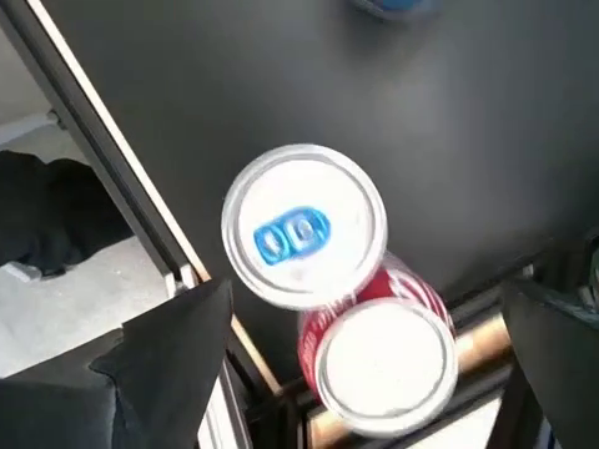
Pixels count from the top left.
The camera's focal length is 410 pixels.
How much deeper does the spot at (414, 130) sit in the image than the red can at (379, 347)? No need to be exact. Answer in a sentence.
From the camera, the spot at (414, 130) is more distant than the red can at (379, 347) by 10 cm.
The blue-tabbed can at (303, 225) and the spot at (211, 405): how much farther off is the second one? No need to be exact. Answer in a sentence.
From the camera, the spot at (211, 405) is more distant than the blue-tabbed can at (303, 225) by 8 cm.
what's the real distance the spot at (127, 157) to the blue-tabbed can at (303, 225)
No need to be exact. Answer in a sentence.
The 3D distance between the spot at (127, 157) and the blue-tabbed can at (303, 225) comes to 17 cm.
What is the distance between the camera and the spot at (226, 89)? No need to be exact. Answer in a sentence.
The spot at (226, 89) sits 25 cm from the camera.
distance from camera to the spot at (212, 117)? No need to be exact. Answer in a sentence.
Relative to the camera, the spot at (212, 117) sits at a depth of 25 cm.
Please tell me the depth of the spot at (127, 157) as seen from the camera. No need to be exact. Answer in a sentence.
The spot at (127, 157) is at a depth of 25 cm.
